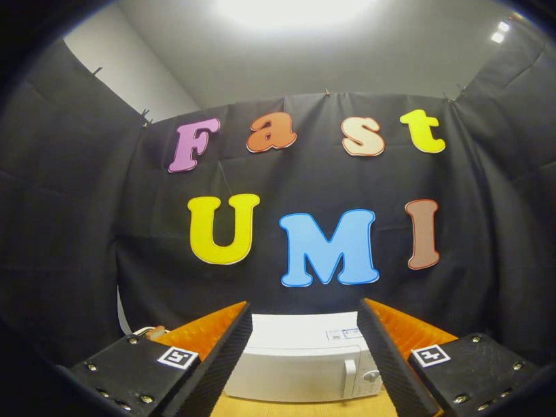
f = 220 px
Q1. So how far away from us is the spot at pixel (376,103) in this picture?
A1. Roughly 892 millimetres.

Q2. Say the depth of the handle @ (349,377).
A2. About 320 millimetres from the camera.

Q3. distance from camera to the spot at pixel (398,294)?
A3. Close to 667 millimetres.

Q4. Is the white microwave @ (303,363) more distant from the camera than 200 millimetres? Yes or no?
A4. yes

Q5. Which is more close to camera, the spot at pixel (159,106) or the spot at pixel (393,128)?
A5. Should be the spot at pixel (393,128).

